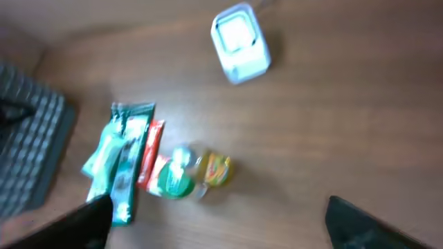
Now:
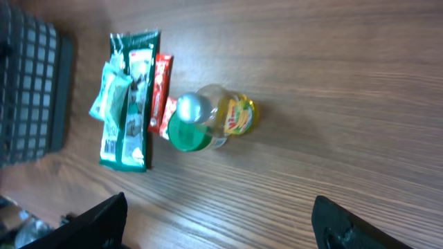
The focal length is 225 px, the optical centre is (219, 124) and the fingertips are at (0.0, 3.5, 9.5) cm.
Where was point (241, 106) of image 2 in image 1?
[219, 160]
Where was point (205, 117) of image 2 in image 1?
[192, 163]
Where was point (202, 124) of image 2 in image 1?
[189, 170]
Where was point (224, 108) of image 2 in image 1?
[206, 158]
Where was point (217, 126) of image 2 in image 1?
[200, 172]
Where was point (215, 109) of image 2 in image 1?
[200, 158]
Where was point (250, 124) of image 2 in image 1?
[225, 176]
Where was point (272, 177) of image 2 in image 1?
[243, 223]
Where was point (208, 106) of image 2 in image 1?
[194, 154]
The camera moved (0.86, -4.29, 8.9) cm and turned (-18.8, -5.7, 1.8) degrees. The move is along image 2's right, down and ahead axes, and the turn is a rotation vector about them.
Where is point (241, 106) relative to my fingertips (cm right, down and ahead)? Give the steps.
Match in image 1: (219, 160)
Lens distortion: small
Corrected for the turn = (219, 160) rotated by (18.8, 5.7, -1.8) degrees = (242, 85)
Disparity in y = 85 - 106 = -21 px
Pixels from centre = 85 - 124 = -39 px
Depth = (focal length * move down - pixels from centre * move ahead) / disparity = (225 * (-4.29) - (-39) * 8.9) / (-21) = (-965.25 - (-347.1)) / (-21) = -618.15 / (-21) = 29.4 cm
Right of the camera ≈ 2.9 cm
Down from the camera ≈ -2.2 cm
From the fingertips = (right, down, depth) - fingertips = (2.9, -2.2, 29.4) - (0.0, 3.5, 9.5) = (2.9, -5.7, 19.9) cm
If I closed now, would that point be between the fingertips? no
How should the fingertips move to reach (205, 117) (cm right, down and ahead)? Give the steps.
Match in image 1: (192, 163)
Lens distortion: small
Corrected for the turn = (192, 163) rotated by (18.8, 5.7, -1.8) degrees = (215, 89)
Disparity in y = 89 - 117 = -28 px
Pixels from centre = 89 - 124 = -35 px
Depth = (focal length * move down - pixels from centre * move ahead) / disparity = (225 * (-4.29) - (-35) * 8.9) / (-28) = (-965.25 - (-311.5)) / (-28) = -653.75 / (-28) = 23.3 cm
Right of the camera = (x - centre x) * depth / focal length = (205 - 219) * 23.3 / 225 = -1.4 cm
Down from the camera = (y - centre y) * depth / focal length = (117 - 124) * 23.3 / 225 = -0.7 cm
From the fingertips = (right, down, depth) - fingertips = (-1.4, -0.7, 23.3) - (0.0, 3.5, 9.5) = (-1.4, -4.2, 13.8) cm
If I closed now, would that point be between the fingertips? no
